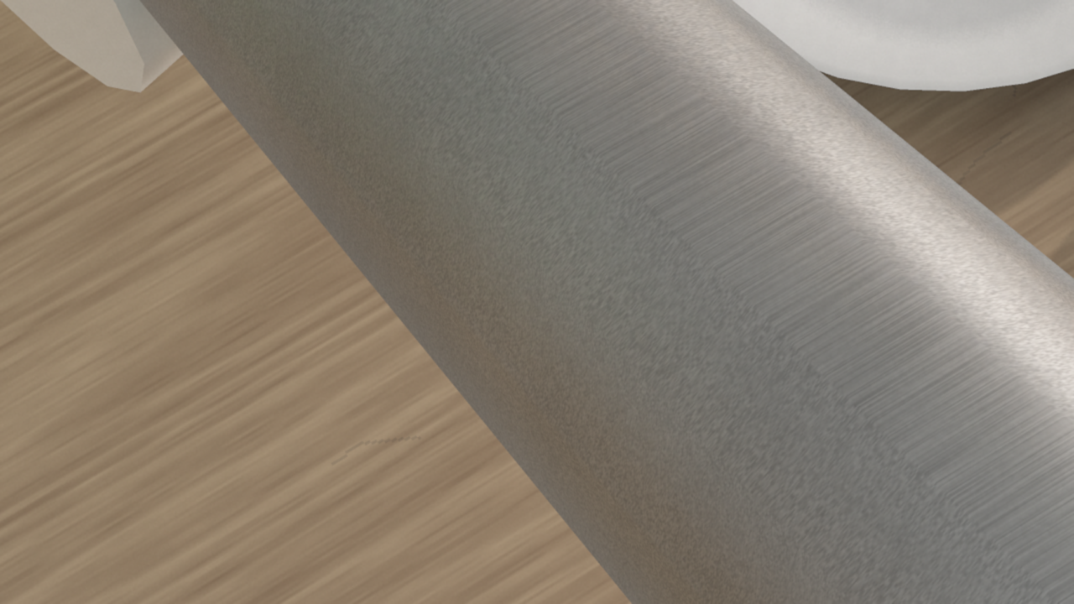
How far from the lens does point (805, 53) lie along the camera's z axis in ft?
2.19

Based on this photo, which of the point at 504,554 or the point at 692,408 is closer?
the point at 692,408

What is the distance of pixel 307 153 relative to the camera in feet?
1.32

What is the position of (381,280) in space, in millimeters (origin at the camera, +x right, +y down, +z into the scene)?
(-23, -3, 389)

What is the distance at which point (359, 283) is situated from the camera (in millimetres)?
666

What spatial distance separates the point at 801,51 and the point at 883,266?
0.36 m

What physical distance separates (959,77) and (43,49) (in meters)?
0.24

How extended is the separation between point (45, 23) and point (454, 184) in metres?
0.21

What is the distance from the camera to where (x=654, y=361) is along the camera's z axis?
32.3 cm

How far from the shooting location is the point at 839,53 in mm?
669

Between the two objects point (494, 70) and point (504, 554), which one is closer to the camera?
point (494, 70)

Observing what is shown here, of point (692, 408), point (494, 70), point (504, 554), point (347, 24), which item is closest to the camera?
point (692, 408)

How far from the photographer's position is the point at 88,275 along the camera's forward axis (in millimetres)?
666

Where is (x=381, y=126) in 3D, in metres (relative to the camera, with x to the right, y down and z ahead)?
(-0.022, -0.025, 0.382)

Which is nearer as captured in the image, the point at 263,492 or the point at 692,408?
the point at 692,408

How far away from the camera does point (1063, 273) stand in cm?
33.1

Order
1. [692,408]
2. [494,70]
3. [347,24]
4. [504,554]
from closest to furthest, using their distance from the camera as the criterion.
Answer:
[692,408]
[494,70]
[347,24]
[504,554]

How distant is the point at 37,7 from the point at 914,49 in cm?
23.7

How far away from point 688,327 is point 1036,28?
1.246ft

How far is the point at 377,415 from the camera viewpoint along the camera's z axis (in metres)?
0.65

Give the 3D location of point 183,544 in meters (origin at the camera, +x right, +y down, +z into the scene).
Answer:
(-0.086, 0.059, 0.642)

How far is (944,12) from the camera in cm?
68.6

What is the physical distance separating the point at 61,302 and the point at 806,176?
366mm
